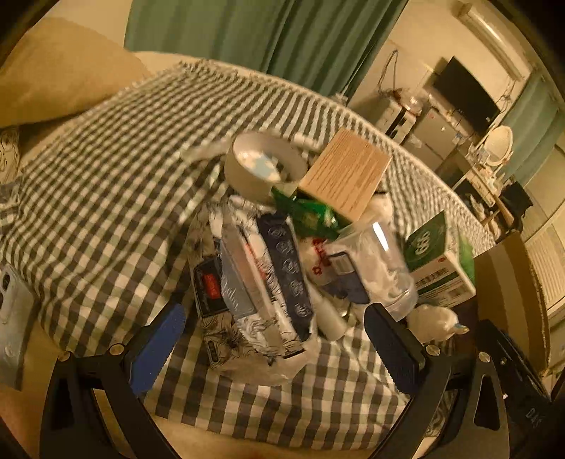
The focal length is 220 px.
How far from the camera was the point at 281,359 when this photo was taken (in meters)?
0.113

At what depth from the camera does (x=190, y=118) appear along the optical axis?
269mm

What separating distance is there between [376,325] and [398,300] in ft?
0.288

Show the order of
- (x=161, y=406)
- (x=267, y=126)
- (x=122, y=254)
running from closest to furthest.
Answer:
(x=161, y=406) → (x=122, y=254) → (x=267, y=126)

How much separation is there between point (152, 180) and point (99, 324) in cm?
14.8

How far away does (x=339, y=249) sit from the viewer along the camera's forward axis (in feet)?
0.533

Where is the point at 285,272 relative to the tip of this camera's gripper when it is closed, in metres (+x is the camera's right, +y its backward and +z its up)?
(0.008, -0.011, 0.015)

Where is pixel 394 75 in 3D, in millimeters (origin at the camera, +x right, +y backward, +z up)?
(1058, -1257, 1453)

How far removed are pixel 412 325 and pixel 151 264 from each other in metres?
0.269

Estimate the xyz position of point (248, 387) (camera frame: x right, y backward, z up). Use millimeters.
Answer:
(-18, -129, -103)

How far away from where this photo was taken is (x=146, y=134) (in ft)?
0.747

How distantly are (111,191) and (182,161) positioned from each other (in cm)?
8.8

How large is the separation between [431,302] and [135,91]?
1.860 ft

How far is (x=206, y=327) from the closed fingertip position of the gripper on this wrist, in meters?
0.050

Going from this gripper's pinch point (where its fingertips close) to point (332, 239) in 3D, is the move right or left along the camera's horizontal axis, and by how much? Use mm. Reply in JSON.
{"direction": "right", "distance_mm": 48}

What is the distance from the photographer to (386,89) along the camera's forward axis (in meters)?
1.382

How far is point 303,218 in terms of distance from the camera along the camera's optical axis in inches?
7.14

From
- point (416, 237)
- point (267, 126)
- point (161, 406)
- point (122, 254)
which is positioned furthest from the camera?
point (267, 126)

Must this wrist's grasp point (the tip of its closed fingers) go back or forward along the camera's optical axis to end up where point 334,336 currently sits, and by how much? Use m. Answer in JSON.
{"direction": "forward", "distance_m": 0.037}

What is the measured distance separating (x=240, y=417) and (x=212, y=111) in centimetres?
38.2

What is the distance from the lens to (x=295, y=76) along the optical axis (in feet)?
5.292

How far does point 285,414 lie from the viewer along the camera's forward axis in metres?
0.123

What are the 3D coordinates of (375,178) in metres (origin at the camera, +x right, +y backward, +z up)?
(0.113, -0.215, 0.070)

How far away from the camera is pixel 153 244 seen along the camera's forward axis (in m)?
0.154

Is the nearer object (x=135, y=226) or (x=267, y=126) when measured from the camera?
(x=135, y=226)

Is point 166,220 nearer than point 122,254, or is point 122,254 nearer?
point 122,254
